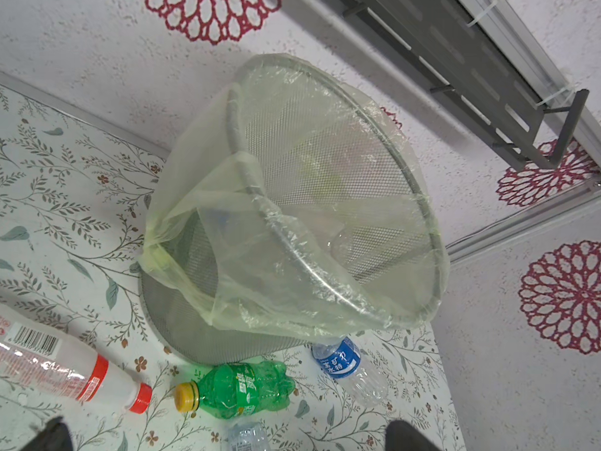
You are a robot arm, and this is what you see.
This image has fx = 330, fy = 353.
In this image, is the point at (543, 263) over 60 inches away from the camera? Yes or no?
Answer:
No.
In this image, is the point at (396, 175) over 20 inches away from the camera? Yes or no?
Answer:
No.
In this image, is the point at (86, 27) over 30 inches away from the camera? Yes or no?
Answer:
No.
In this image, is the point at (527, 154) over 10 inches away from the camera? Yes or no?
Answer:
Yes.
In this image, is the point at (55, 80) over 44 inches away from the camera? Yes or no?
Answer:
No.
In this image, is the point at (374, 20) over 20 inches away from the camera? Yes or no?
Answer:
No.
